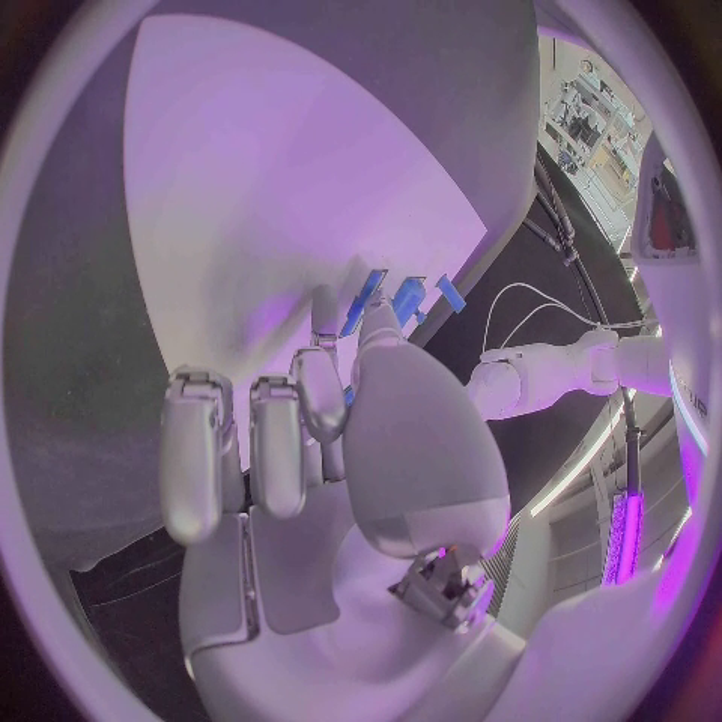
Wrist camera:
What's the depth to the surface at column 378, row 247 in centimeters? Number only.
12.5
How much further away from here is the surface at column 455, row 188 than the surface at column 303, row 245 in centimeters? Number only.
4.1
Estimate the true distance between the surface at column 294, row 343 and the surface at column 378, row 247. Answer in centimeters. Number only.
7.9
